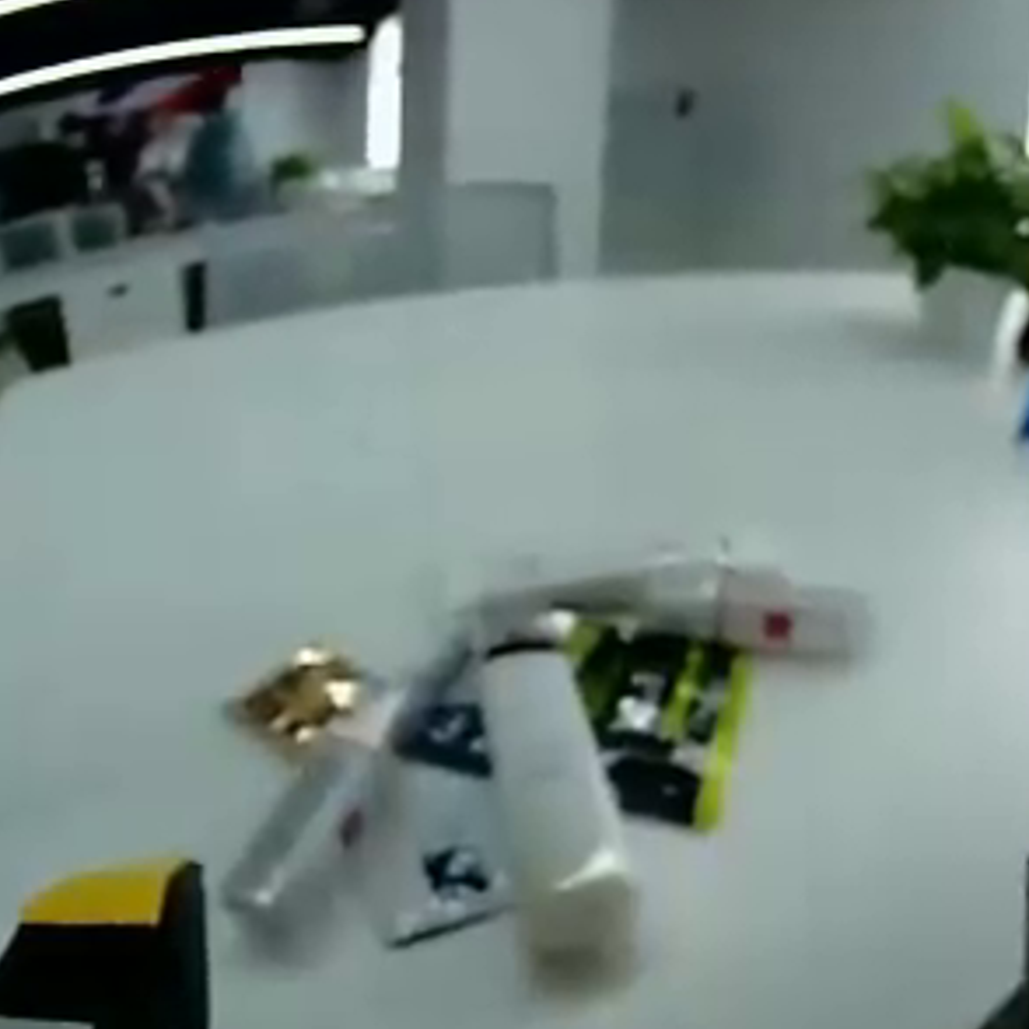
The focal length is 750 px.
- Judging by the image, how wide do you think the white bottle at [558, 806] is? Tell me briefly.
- 0.038 m
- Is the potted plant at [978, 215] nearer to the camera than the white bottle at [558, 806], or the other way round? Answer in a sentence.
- The nearer one is the white bottle.
